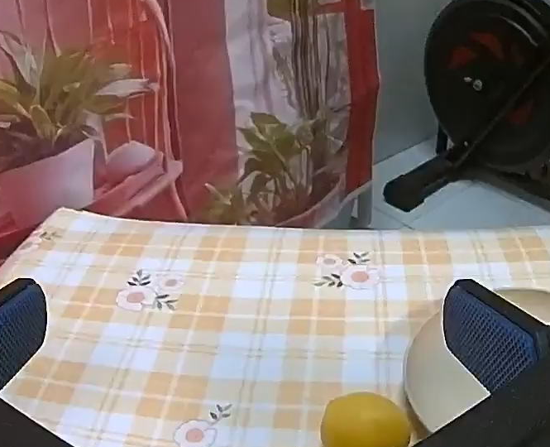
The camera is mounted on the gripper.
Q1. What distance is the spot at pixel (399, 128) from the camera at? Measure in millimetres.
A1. 1793 mm.

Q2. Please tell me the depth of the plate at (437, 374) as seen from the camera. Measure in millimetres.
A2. 466 mm.

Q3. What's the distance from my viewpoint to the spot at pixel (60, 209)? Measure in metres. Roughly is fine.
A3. 0.73 m.

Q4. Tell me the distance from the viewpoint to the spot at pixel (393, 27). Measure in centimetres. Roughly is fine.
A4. 163 cm.

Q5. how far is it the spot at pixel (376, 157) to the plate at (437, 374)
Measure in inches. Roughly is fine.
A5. 54 in.

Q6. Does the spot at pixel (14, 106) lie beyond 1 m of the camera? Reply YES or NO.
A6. NO.

